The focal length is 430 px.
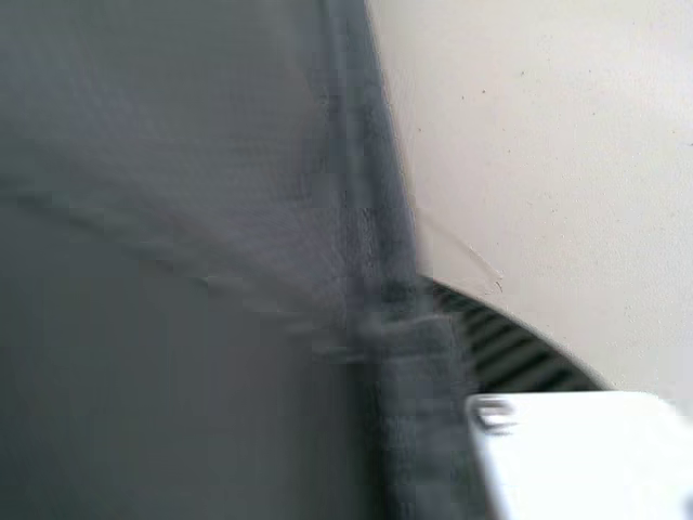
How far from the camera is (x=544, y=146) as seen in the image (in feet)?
0.44

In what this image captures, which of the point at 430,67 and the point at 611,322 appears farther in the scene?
the point at 430,67

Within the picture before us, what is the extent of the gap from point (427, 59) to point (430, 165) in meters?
0.04

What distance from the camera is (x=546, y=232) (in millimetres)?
128

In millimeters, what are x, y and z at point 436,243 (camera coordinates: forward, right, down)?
(145, 31, -5)

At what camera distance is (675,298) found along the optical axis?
10.9 centimetres

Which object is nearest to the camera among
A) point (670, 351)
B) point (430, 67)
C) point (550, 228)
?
point (670, 351)

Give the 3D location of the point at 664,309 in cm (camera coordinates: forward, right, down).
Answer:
(11.0, 8.3, 1.3)

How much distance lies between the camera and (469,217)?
5.56 inches

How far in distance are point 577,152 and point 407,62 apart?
75 mm

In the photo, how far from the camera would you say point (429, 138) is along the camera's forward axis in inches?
6.11

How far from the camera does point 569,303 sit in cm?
12.1

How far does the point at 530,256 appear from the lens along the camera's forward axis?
0.424 feet

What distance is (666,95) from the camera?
0.393ft

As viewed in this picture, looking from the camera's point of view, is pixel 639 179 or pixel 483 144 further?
pixel 483 144

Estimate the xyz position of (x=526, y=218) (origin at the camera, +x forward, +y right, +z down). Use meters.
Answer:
(0.132, 0.056, -0.013)

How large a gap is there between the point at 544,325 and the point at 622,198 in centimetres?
4.2

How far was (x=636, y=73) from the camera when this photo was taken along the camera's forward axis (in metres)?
0.12

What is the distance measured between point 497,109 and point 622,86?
1.43 inches

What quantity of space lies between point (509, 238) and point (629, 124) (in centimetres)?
4.7

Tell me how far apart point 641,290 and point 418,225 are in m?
0.07

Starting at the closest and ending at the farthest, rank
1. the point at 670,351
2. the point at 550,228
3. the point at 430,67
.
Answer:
the point at 670,351, the point at 550,228, the point at 430,67

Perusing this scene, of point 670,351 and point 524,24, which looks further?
point 524,24
